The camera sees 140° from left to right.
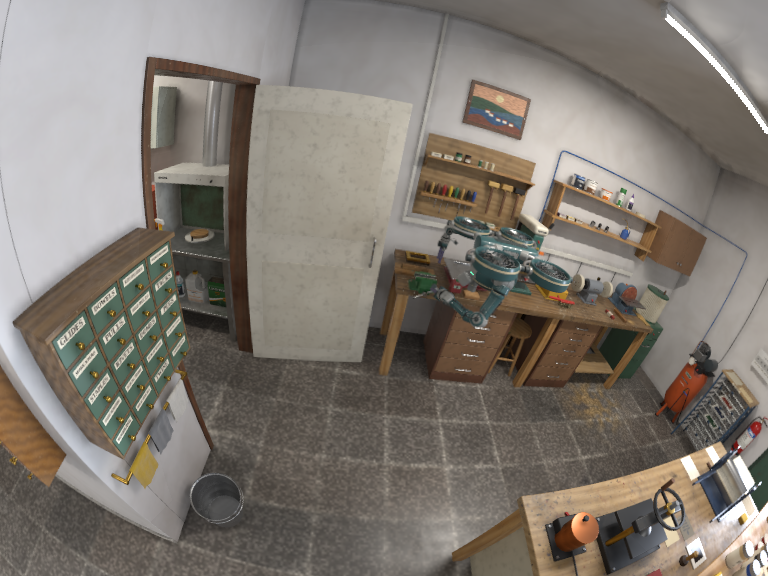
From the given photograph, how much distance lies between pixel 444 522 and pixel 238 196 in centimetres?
237.9

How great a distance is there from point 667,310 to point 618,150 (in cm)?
232.5

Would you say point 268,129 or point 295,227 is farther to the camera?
point 295,227

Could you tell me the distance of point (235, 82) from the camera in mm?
1297

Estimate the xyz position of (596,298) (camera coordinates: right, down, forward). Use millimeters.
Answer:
(1969, 97, 2447)

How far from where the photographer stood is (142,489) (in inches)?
33.02

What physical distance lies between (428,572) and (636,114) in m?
3.831

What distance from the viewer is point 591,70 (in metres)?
1.763

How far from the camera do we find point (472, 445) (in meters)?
2.035

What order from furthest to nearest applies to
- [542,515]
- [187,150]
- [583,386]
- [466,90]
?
[583,386] > [187,150] > [466,90] > [542,515]

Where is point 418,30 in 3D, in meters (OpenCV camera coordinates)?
(0.252, -1.884, 1.745)

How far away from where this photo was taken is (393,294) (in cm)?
276.5

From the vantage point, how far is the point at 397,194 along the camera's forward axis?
7.913ft

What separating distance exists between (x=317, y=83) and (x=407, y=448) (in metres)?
2.704

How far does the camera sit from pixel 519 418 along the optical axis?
2.309 meters

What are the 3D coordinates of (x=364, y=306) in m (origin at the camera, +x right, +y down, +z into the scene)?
(-0.144, 0.136, 2.305)

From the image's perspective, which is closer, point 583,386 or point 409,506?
point 409,506

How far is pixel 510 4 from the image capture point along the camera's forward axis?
1.228 m

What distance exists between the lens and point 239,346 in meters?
2.399

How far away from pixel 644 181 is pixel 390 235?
261.3cm

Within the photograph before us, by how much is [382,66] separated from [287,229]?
4.551 feet

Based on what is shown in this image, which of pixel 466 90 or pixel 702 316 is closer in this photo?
pixel 466 90

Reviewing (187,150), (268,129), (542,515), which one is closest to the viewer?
(542,515)
